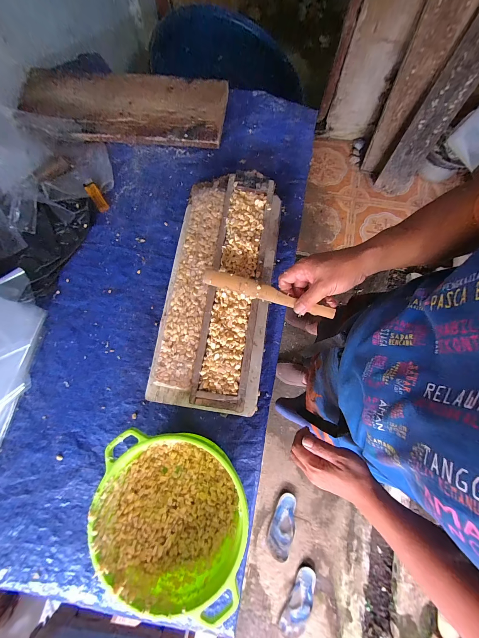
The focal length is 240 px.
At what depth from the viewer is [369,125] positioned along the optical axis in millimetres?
1383

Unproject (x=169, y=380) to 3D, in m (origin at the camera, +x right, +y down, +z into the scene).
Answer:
(-0.114, 0.100, 0.388)

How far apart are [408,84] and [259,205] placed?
49.36 inches

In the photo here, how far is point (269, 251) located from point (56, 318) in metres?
0.435

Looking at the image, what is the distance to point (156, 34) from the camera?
0.766 m

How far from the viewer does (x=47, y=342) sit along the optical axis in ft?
1.503

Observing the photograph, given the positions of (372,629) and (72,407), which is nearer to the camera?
(72,407)

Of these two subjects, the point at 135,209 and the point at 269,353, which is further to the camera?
the point at 135,209

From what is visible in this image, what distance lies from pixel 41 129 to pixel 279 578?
1798mm

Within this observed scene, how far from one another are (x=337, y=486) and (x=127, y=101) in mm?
872

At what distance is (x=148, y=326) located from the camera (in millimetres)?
465

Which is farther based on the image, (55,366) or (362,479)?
(55,366)

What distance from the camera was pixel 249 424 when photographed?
0.425m

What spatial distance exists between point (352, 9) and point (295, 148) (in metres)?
0.974

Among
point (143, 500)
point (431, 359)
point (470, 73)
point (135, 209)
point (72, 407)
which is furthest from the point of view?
point (470, 73)

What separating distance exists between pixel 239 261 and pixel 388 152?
150.4cm

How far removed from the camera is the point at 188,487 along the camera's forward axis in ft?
1.287

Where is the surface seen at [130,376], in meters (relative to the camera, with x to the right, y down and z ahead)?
(-0.202, 0.106, 0.445)

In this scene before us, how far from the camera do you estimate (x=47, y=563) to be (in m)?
0.379

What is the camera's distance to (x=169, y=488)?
39.5cm

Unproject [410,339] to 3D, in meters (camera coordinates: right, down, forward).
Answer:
(0.201, 0.024, 0.282)

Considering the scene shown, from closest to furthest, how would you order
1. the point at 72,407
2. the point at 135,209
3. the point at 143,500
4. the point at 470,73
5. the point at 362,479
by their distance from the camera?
1. the point at 362,479
2. the point at 143,500
3. the point at 72,407
4. the point at 135,209
5. the point at 470,73

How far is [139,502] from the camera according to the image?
378 mm
